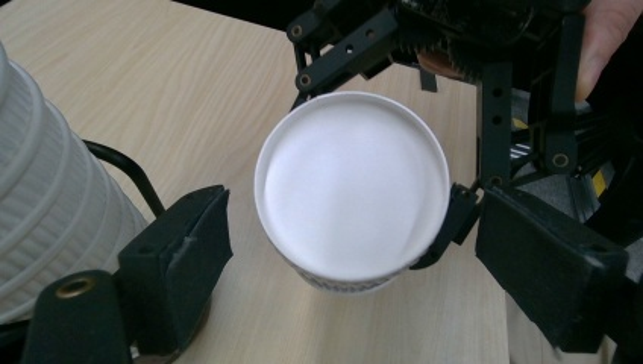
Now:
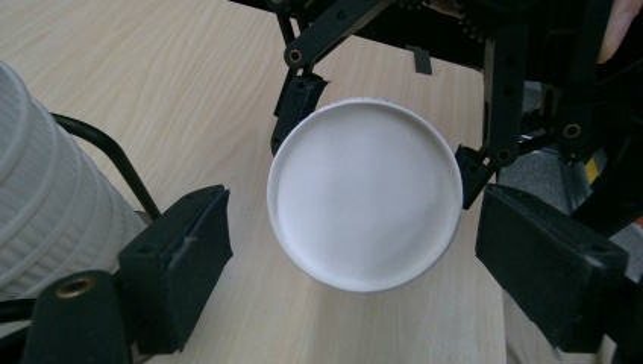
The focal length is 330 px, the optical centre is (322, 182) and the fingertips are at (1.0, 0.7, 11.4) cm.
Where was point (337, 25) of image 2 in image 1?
[345, 56]
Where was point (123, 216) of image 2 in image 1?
[133, 222]
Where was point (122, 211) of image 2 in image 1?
[131, 217]
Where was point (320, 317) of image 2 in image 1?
[326, 332]
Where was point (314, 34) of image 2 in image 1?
[324, 63]
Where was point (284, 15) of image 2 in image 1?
[300, 49]
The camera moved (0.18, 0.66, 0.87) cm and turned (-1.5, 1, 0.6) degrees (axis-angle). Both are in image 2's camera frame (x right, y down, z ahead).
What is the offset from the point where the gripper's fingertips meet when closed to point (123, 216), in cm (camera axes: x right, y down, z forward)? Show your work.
Same point in image 1: (133, 222)
Lens distortion: small
With the camera's turn undone = (133, 222) rotated by (1.5, -1, -0.6) degrees = (126, 216)
Disparity in x = 126 - 123 = 3 px, too small to triangulate
Depth by eye: about 15.4 cm
Right of the camera = (x - centre x) * depth / focal length = (123 - 322) * 15.4 / 330 = -9.3 cm
Down from the camera = (y - centre y) * depth / focal length = (216 - 182) * 15.4 / 330 = 1.6 cm
From the fingertips = (right, down, depth) - fingertips = (-9.3, 1.6, 15.4) - (1.0, 0.7, 11.4) = (-10.3, 0.9, 4.0) cm
Would closing now pinch that exact spot? no
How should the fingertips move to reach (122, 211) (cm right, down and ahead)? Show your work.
Same point in image 1: (131, 217)
Lens distortion: small
With the camera's turn undone = (131, 217) rotated by (1.5, -1, -0.6) degrees = (124, 211)
Disparity in x = 124 - 122 = 2 px, too small to triangulate
Depth by eye: about 15.4 cm
Right of the camera = (x - centre x) * depth / focal length = (122 - 322) * 15.4 / 330 = -9.3 cm
Down from the camera = (y - centre y) * depth / focal length = (211 - 182) * 15.4 / 330 = 1.4 cm
From the fingertips = (right, down, depth) - fingertips = (-9.3, 1.4, 15.4) - (1.0, 0.7, 11.4) = (-10.3, 0.7, 4.0) cm
Would closing now pinch that exact spot? no
